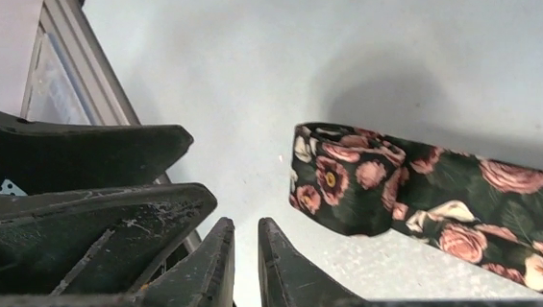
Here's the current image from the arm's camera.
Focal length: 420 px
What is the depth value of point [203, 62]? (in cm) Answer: 29.9 cm.
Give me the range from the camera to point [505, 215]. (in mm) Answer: 171 mm.
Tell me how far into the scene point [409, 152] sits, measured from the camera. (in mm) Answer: 198 mm.
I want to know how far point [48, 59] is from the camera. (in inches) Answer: 19.0 in.
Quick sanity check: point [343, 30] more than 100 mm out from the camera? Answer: Yes.
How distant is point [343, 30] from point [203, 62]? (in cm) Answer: 11.8 cm.
